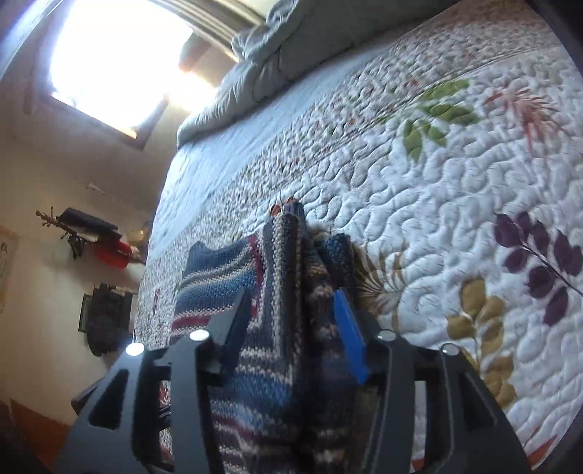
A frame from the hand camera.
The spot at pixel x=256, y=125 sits 55 cm from the camera.
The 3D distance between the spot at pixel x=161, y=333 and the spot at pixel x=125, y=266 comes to 206 cm.
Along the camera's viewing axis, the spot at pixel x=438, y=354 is 6 cm out.
